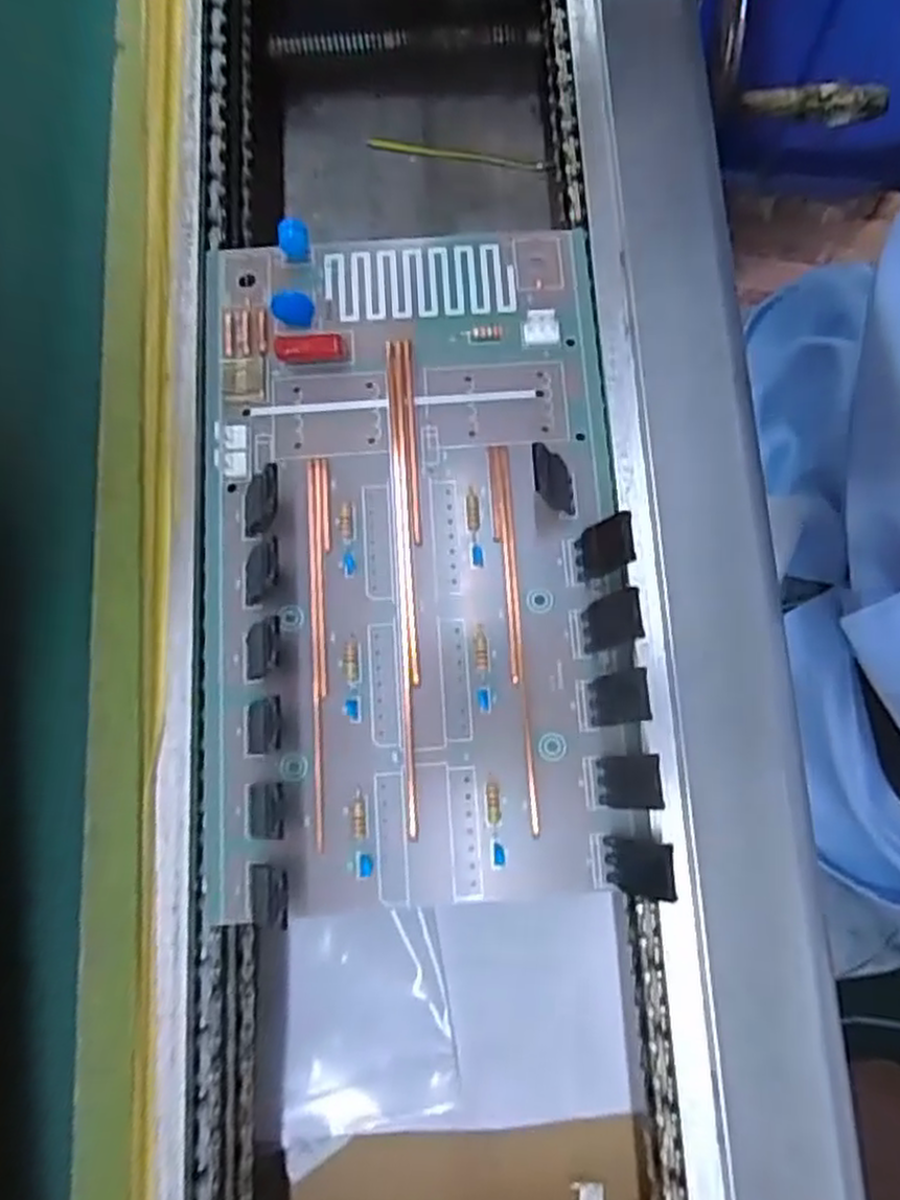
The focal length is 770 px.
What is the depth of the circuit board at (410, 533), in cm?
24.1
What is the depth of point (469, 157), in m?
0.39
